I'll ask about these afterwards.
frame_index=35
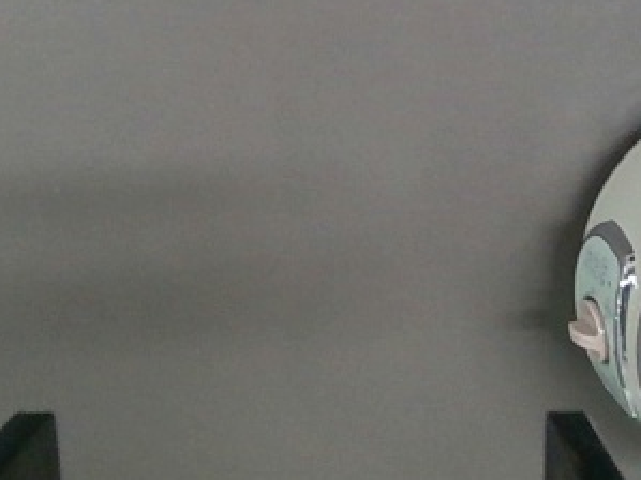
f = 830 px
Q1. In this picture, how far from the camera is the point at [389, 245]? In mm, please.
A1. 583 millimetres

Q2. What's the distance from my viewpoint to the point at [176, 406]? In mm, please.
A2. 631 millimetres

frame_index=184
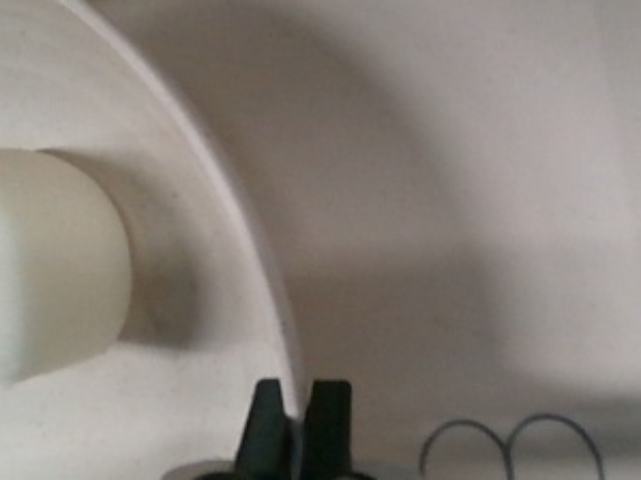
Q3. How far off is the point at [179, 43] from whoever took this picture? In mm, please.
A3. 209 millimetres

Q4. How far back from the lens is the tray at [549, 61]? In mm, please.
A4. 171 millimetres

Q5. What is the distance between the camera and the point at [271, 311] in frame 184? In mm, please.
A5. 164 millimetres

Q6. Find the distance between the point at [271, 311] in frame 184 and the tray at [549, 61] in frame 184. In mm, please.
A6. 78 millimetres

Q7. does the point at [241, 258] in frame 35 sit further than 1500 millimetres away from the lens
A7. no

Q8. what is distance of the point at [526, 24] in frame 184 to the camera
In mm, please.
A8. 172 millimetres

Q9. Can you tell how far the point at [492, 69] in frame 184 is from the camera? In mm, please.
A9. 177 millimetres

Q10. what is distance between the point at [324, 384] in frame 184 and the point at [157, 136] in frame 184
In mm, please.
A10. 67 millimetres

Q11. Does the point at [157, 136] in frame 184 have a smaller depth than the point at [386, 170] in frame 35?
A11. yes

